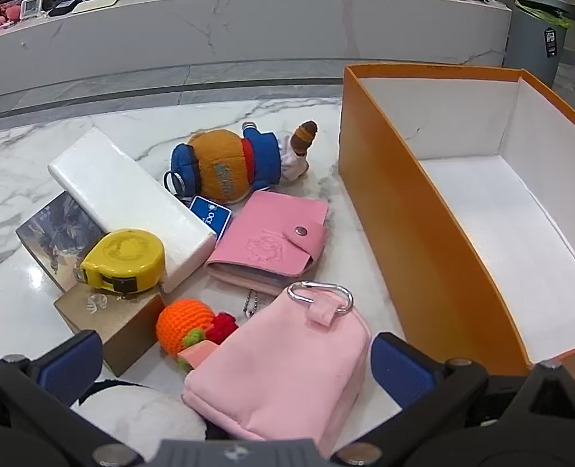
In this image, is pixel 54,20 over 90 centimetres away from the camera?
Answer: Yes.
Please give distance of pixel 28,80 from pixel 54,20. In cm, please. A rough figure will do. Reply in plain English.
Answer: Around 32 centimetres.
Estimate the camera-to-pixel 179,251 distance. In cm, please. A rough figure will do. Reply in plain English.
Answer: I'd estimate 30 centimetres.
